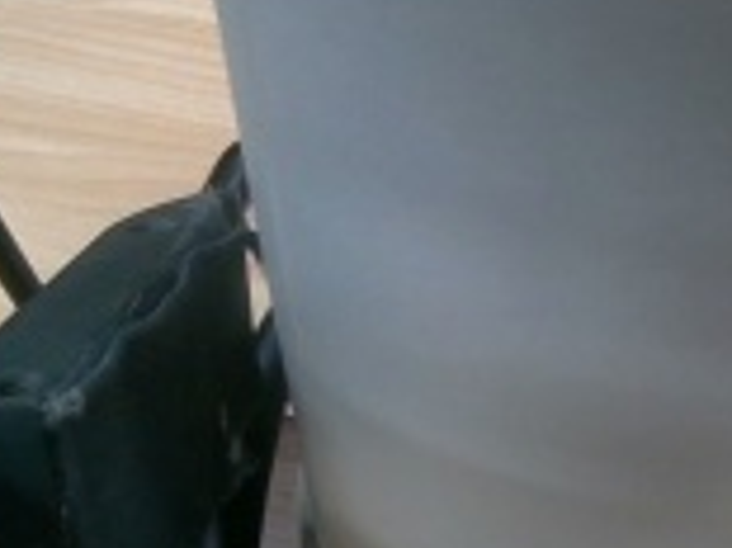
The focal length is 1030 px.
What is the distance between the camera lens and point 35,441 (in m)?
0.07

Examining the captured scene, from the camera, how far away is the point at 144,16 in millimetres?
428

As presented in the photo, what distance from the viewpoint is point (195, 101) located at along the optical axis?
1.250ft

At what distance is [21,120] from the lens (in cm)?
39.0

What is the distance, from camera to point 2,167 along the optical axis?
371 millimetres

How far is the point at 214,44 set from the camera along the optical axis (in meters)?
0.41

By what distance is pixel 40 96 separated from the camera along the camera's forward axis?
1.306ft

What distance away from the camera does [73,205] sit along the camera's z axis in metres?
0.35

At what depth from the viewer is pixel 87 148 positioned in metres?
0.37
